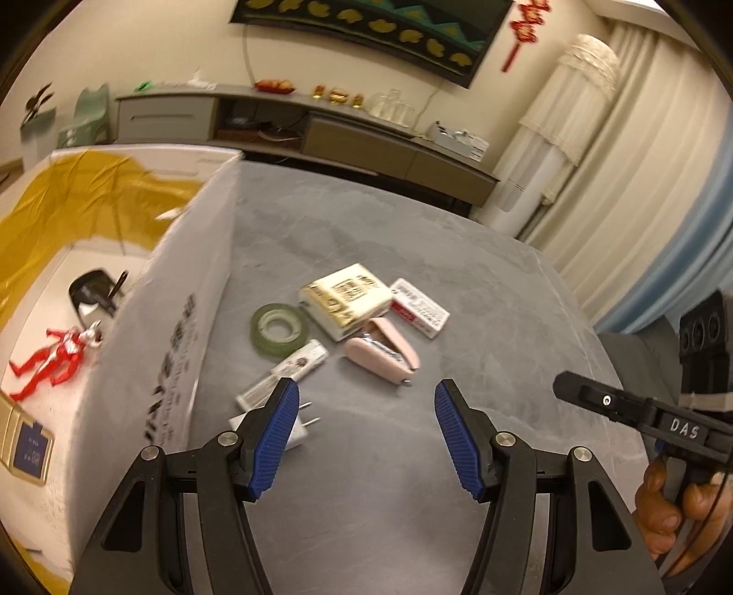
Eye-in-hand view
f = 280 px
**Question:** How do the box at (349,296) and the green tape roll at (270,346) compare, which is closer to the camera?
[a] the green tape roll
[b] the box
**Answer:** a

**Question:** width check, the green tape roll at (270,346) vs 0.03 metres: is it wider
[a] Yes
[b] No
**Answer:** a

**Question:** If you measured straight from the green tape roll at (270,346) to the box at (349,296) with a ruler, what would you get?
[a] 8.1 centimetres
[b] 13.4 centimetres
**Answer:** a

